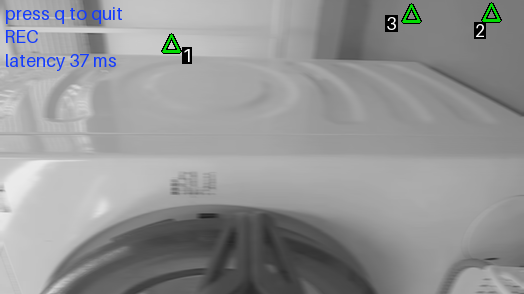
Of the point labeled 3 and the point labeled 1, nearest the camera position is the point labeled 3.
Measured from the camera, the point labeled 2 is 61.0 centimetres away.
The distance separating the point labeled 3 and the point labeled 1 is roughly 63.0 centimetres.
